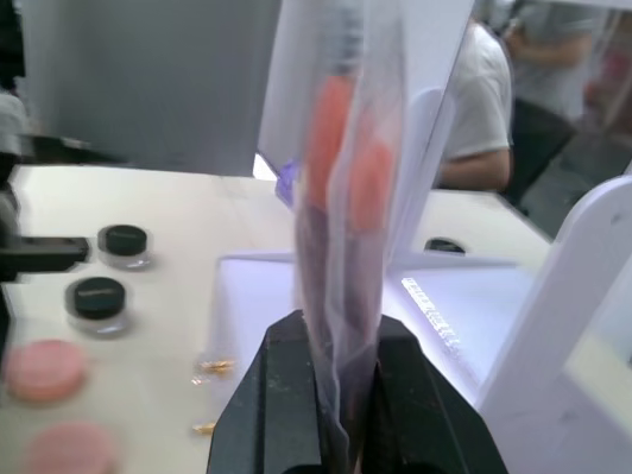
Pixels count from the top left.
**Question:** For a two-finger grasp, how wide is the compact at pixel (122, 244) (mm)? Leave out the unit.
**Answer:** 49

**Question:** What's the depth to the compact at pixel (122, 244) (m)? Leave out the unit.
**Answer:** 0.503

